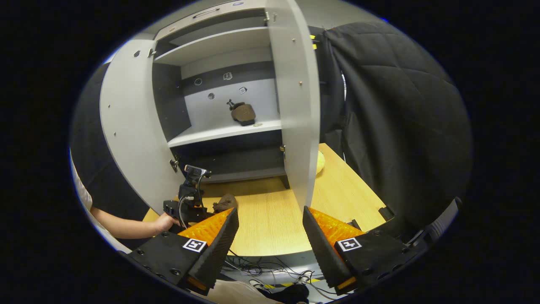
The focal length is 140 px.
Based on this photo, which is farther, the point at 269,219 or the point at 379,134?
the point at 379,134

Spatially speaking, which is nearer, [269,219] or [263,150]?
[269,219]

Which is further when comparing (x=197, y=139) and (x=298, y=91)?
(x=197, y=139)

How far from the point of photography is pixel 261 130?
0.44 meters

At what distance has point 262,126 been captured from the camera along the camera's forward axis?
447mm

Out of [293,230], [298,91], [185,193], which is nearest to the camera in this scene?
[298,91]

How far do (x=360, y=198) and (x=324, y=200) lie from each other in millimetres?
175

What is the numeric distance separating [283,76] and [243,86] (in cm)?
40.6

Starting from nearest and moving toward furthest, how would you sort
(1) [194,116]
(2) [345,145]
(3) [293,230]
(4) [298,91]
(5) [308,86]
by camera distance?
(5) [308,86], (4) [298,91], (3) [293,230], (1) [194,116], (2) [345,145]

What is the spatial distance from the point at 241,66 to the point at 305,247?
914mm

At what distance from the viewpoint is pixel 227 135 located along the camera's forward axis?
43.6 centimetres

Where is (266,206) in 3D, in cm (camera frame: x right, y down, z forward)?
(-1.6, 23.5, 51.0)

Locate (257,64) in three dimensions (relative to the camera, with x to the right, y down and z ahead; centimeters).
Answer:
(-6.6, -52.2, 53.9)

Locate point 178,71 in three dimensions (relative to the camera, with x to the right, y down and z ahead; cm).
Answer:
(-50.2, -51.7, 45.9)

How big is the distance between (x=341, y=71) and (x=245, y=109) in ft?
3.15

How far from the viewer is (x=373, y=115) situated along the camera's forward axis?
0.66m

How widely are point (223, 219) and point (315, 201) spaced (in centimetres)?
49.1

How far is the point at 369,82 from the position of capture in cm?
57.4

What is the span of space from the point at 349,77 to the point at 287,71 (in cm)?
88.9

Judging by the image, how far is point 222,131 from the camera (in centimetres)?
45.1

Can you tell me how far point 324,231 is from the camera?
0.09 meters

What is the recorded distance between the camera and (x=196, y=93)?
0.57 m

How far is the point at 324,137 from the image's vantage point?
110.4cm
